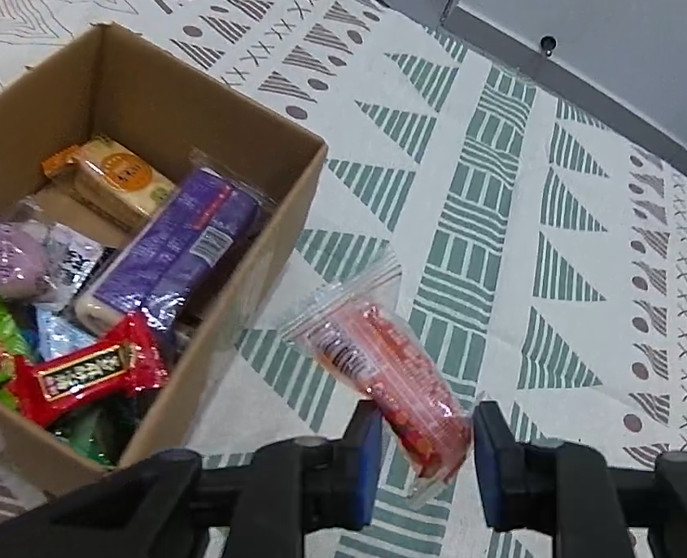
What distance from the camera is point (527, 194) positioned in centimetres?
49.3

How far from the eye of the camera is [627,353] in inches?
16.92

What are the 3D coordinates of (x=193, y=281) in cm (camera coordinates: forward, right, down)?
(27.6, -7.0, 0.1)

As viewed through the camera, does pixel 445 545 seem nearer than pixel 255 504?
No

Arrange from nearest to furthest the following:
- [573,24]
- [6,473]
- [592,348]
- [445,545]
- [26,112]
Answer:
[6,473], [26,112], [445,545], [592,348], [573,24]

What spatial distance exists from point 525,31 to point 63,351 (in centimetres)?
151.9

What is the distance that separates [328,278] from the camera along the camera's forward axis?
1.238ft

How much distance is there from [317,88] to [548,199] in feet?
0.724

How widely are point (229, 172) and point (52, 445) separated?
0.194m

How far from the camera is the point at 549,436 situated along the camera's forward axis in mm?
369

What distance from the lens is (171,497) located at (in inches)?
3.33

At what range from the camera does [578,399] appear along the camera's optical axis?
39.4cm

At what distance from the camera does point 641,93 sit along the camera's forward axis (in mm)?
1463

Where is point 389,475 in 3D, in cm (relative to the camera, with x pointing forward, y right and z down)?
(31.9, 2.3, 10.7)

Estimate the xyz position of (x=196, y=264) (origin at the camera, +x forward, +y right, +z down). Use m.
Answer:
(0.283, -0.070, -0.007)

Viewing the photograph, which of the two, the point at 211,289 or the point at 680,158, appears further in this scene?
the point at 680,158

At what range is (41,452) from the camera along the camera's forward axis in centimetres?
18.3

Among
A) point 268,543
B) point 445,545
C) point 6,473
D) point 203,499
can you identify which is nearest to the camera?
point 268,543

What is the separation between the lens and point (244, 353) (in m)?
0.331

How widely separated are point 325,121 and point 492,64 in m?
0.233

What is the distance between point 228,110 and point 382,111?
0.220 meters

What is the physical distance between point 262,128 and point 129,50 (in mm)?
90

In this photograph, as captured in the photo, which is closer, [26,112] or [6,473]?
[6,473]
